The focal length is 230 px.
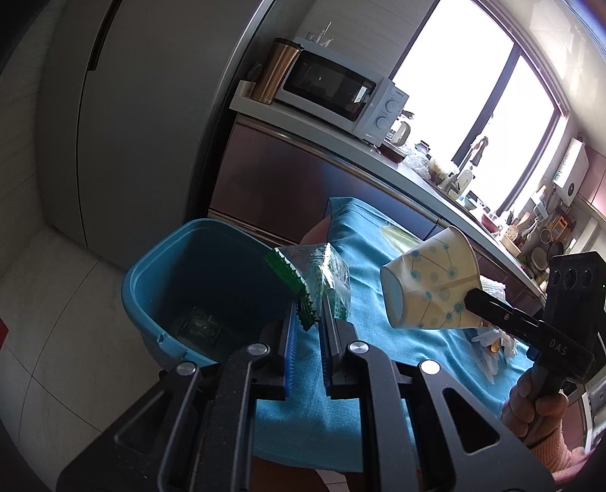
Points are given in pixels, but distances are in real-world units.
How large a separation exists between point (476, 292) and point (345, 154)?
53.1cm

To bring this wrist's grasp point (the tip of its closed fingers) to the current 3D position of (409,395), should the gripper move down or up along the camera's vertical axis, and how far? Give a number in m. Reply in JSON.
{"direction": "down", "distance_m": 0.019}

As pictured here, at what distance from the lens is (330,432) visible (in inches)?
4.95

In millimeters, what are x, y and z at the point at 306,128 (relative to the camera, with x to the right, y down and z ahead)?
(3, -301, 551)

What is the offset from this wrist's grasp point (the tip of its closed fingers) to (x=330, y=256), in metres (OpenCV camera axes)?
(0.015, -0.028, 0.010)

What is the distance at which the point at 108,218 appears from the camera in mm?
605

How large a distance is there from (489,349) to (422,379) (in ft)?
1.38

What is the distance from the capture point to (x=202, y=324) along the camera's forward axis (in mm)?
373

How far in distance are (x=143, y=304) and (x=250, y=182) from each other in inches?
19.43

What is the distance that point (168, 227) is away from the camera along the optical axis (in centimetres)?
63.3

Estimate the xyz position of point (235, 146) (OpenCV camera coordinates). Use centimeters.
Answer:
(-19.2, -27.0, 58.1)

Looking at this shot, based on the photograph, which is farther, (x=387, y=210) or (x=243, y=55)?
(x=387, y=210)

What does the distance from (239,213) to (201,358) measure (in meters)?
0.59

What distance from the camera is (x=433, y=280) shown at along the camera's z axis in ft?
0.50

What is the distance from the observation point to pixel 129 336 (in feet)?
2.05

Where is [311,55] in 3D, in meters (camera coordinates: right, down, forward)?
(0.019, -0.610, 0.572)

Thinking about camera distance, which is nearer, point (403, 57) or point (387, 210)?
point (387, 210)

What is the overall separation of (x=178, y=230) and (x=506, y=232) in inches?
74.21

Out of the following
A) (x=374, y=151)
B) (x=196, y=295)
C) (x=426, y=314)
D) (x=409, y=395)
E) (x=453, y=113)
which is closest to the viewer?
(x=409, y=395)

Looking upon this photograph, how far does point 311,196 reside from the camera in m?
0.67

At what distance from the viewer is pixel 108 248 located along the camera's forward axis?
688 mm

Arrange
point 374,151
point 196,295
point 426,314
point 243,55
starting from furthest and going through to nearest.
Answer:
point 374,151, point 243,55, point 196,295, point 426,314

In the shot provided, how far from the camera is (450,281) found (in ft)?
0.49

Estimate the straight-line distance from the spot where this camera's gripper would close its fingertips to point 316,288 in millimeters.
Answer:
20

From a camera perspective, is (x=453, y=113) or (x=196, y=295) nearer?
(x=196, y=295)

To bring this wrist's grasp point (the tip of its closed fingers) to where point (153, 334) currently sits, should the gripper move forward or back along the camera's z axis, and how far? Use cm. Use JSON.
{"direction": "forward", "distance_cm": 3.5}

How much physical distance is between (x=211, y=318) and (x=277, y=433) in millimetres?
311
